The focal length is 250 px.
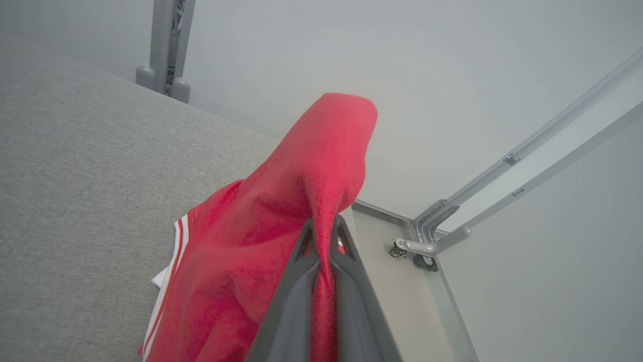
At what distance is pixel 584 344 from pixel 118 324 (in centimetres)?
72.9

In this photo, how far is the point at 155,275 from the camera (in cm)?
20.4

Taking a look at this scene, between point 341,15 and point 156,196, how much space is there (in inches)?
20.30

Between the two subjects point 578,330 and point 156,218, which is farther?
point 578,330

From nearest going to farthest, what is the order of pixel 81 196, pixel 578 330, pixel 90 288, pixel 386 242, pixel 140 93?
pixel 90 288
pixel 81 196
pixel 140 93
pixel 578 330
pixel 386 242

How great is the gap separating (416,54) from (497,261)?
587 millimetres

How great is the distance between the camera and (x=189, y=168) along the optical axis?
28.7 cm

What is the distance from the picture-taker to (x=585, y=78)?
61.3 cm

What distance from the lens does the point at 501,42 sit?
0.558m

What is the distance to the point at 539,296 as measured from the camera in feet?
1.799

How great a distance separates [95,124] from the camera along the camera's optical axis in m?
0.261

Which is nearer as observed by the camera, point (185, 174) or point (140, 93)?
point (185, 174)

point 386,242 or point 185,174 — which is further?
point 386,242

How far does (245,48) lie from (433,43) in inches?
16.95

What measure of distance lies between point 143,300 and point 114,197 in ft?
0.332

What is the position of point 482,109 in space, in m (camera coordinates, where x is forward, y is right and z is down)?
(0.677, 0.449, -0.257)

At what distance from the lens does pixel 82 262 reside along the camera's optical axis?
0.182 metres

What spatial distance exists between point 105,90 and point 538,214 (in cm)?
92.2

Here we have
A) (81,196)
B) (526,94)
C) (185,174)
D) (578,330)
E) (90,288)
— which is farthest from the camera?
(526,94)

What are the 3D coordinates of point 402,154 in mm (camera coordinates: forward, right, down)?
(782, 256, -150)

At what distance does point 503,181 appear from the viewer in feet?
2.727

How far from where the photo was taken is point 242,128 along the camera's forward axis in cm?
40.1

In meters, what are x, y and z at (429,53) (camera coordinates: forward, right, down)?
(0.572, 0.255, -0.349)
